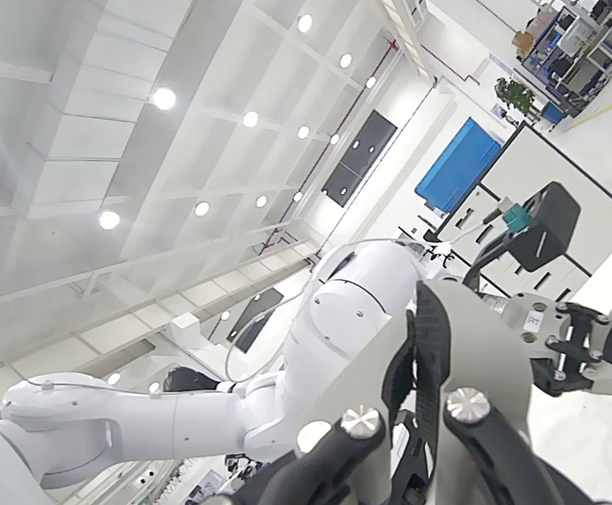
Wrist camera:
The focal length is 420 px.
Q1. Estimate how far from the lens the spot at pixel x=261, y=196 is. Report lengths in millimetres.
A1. 6503 millimetres

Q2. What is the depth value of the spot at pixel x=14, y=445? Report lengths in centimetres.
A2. 48.8 centimetres

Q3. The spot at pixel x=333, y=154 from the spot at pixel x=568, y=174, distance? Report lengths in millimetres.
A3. 4936 millimetres

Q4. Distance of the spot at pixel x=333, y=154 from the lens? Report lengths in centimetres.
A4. 651.3 centimetres

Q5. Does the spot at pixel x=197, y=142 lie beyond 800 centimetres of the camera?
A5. no

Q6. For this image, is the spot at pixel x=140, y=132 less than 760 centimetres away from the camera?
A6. yes

